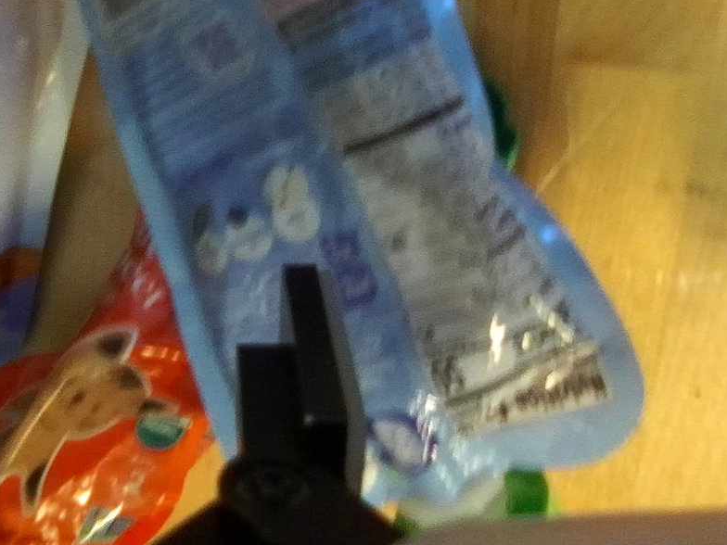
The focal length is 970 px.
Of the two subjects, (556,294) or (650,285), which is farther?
(650,285)

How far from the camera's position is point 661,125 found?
197 mm

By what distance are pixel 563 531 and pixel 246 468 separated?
1.49 inches

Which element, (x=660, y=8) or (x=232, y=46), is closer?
(x=232, y=46)

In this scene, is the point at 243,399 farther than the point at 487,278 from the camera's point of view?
No

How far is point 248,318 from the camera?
7.18 inches

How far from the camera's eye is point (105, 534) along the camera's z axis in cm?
21.1

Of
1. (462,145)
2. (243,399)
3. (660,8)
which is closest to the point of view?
(243,399)

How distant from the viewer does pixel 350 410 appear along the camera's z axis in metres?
0.114

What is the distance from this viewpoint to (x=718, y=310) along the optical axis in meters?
0.209

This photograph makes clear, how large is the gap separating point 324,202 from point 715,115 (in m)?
0.079

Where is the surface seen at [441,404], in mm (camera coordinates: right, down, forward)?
(13, 23, 172)

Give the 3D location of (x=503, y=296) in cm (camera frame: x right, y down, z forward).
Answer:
(2.2, 0.4, 16.5)

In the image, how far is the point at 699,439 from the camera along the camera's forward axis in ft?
0.721

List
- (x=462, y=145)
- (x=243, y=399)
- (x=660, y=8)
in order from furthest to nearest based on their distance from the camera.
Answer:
1. (x=660, y=8)
2. (x=462, y=145)
3. (x=243, y=399)

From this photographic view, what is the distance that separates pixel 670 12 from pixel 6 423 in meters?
0.154

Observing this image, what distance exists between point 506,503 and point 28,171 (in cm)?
12.0

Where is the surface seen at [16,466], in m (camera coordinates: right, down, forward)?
(-0.072, 0.040, 0.195)

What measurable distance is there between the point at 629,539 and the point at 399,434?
0.307 feet

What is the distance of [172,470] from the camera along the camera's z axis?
0.702 ft

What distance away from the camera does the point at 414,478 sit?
0.180m

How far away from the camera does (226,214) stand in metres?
0.177

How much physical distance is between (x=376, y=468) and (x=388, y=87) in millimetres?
69
